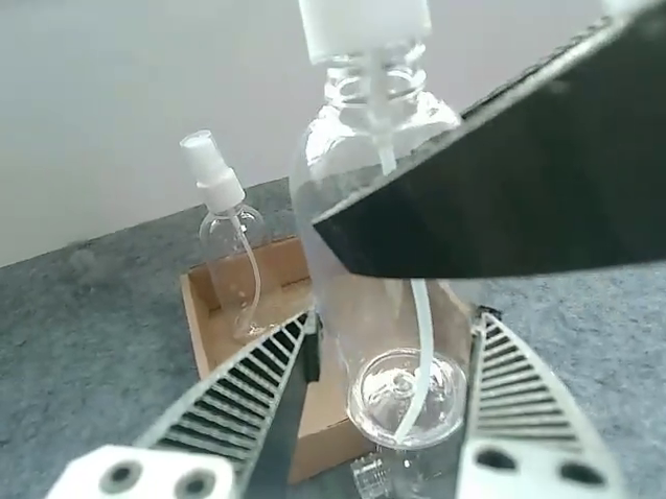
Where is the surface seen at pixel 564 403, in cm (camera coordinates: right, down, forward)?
(4.2, 2.8, 8.6)

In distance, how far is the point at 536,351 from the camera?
295mm

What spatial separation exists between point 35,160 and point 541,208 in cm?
44.8

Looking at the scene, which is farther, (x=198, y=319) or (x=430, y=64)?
(x=430, y=64)

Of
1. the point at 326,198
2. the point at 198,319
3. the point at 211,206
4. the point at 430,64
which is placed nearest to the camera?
the point at 326,198

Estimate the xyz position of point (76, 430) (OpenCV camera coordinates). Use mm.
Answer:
(-151, 107, 280)

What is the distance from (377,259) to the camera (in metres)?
0.077

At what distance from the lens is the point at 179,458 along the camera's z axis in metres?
0.075

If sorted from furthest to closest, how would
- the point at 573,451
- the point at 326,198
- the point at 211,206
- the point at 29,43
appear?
the point at 29,43 → the point at 211,206 → the point at 326,198 → the point at 573,451

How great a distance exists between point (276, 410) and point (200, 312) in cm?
22.5

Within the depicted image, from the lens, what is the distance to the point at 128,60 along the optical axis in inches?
15.30

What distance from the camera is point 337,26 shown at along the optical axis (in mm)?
88

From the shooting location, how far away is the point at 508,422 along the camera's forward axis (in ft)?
0.271

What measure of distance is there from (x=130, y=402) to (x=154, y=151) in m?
0.235

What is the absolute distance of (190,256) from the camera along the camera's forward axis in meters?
0.410

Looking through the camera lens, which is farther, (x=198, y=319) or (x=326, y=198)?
(x=198, y=319)

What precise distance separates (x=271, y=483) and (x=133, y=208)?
0.411 meters

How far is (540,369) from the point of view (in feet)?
0.312

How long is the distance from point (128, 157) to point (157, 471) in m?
0.404

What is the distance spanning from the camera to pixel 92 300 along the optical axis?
374 mm

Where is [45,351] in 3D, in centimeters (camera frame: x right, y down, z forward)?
(-20.3, 7.2, 33.4)

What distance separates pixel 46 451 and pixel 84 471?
9.78 inches
